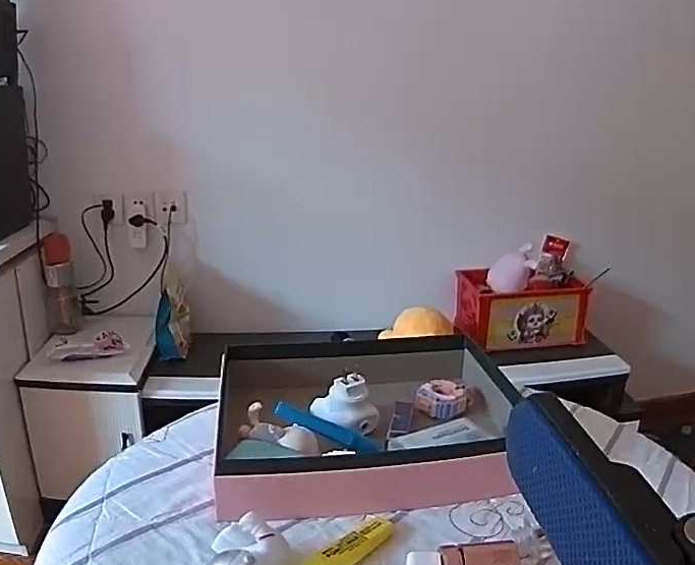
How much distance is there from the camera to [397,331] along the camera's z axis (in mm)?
1484

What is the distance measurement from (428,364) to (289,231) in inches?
39.00

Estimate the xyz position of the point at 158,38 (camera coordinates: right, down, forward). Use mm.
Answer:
(-479, -631, 1480)

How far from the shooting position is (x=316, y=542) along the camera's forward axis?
0.456 m

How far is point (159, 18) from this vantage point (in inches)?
57.76

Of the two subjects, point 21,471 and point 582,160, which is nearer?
point 21,471

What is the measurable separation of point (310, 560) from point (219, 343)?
1.244 meters

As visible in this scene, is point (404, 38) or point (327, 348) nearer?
point (327, 348)

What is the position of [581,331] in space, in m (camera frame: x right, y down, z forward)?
(0.632, 0.140, 1.604)

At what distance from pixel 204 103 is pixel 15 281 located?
659 mm

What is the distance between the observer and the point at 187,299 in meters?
1.667

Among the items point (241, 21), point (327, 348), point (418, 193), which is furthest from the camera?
point (418, 193)

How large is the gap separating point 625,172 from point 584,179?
0.147m

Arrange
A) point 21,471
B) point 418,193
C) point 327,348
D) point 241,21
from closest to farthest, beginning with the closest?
point 327,348, point 21,471, point 241,21, point 418,193

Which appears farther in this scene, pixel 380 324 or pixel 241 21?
pixel 380 324

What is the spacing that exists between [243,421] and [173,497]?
0.121 metres

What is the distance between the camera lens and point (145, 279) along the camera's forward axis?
1625 millimetres

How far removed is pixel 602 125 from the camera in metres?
1.691

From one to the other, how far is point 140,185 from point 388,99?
2.276 ft

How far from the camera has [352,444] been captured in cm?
55.3

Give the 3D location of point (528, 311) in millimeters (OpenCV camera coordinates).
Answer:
(467, 79, 1569)

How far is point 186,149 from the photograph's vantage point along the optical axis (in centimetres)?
156.4

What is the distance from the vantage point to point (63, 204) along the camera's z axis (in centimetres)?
155.8
